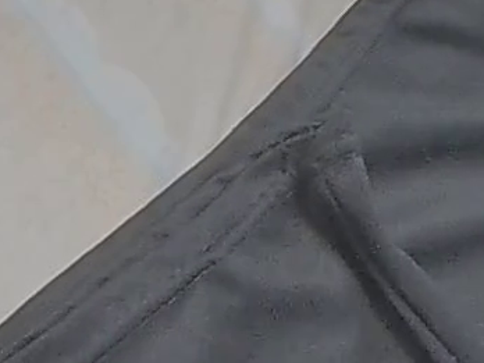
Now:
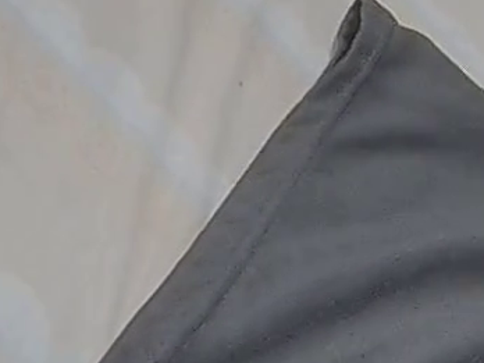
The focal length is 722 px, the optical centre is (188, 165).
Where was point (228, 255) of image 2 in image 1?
[317, 92]
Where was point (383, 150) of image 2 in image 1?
[443, 36]
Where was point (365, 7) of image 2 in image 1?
out of view
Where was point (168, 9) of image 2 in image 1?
out of view
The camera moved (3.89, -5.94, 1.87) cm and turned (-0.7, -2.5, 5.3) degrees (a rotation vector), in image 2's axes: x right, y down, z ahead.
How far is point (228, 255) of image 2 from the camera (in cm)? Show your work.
Same point in image 1: (317, 92)
Lens distortion: small
Without the rotation = (317, 92) rotated by (0.7, 2.5, -5.3) degrees = (342, 69)
Parallax in y = 69 − 255 = -186 px
Pixels from centre = 69 − 165 = -96 px
Depth = (focal length × move down − pixels from centre × move ahead) / parallax = (722 × (-5.94) − (-96) × 1.87) / (-186) = (-4288.68 − (-179.52)) / (-186) = -4109.16 / (-186) = 22.1 cm
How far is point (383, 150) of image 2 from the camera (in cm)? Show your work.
Same point in image 1: (443, 36)
Lens distortion: too large to triangulate
Depth ≈ 25.4 cm
